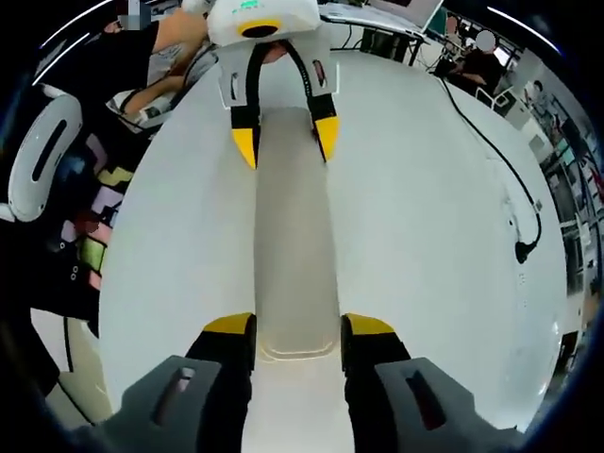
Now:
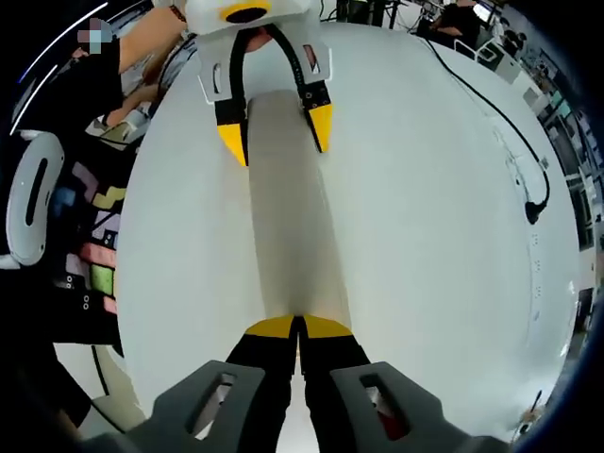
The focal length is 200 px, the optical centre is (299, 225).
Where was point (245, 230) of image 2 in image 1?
[244, 229]
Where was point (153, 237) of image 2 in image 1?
[152, 222]
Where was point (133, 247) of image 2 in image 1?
[129, 228]
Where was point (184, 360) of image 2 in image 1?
[161, 349]
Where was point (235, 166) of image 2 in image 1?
[244, 168]
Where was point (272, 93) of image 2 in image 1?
[288, 107]
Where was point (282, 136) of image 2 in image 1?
[292, 146]
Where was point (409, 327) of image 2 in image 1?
hidden
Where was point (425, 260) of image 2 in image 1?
[413, 278]
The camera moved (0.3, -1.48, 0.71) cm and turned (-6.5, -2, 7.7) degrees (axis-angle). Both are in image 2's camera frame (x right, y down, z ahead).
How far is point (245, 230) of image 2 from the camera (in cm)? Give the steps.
In image 1: (244, 229)
Lens distortion: small
Without the rotation = (244, 229) rotated by (6.5, 2, -7.7) degrees = (251, 213)
Parallax in y = 213 - 230 = -17 px
Pixels from centre = 213 - 225 = -12 px
Depth = (focal length × move down - pixels from centre × move ahead) / parallax = (200 × (-1.48) - (-12) × 0.71) / (-17) = (-296 - (-8.52)) / (-17) = -287.48 / (-17) = 16.9 cm
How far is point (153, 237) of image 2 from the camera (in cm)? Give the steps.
In image 1: (152, 222)
Lens distortion: too large to triangulate
Depth ≈ 17.2 cm
